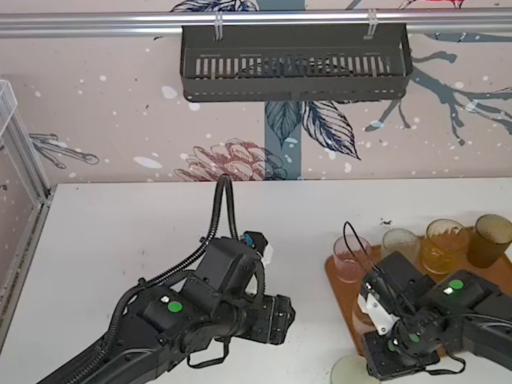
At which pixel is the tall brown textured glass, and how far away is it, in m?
(493, 234), 1.060 m
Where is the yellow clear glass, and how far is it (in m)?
(441, 235), 1.059 m
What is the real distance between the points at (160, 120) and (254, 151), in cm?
22.5
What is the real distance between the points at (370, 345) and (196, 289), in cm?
27.6
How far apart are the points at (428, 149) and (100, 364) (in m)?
0.954
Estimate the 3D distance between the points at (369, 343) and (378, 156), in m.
0.601
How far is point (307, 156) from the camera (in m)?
1.215
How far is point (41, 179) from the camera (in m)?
1.235
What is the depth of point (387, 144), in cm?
119.9
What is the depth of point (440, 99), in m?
1.106
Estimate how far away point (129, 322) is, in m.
0.538
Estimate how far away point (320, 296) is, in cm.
102.6
